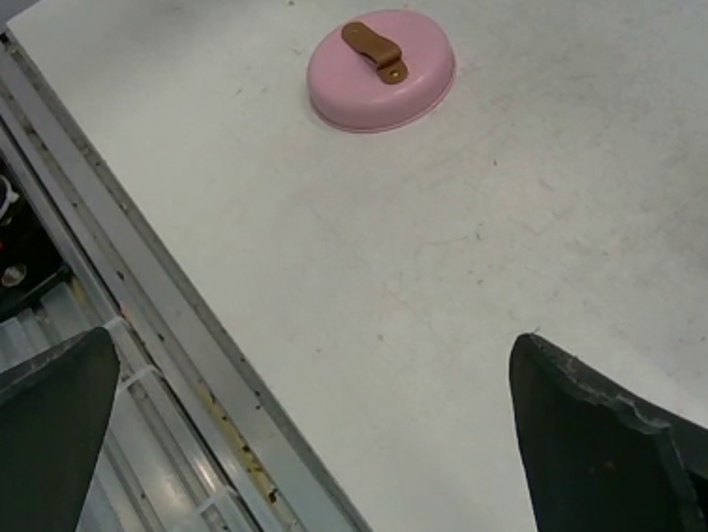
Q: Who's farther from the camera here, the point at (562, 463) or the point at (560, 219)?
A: The point at (560, 219), by depth.
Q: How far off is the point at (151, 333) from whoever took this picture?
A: Estimated at 0.482 metres.
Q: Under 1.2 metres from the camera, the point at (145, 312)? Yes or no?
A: yes
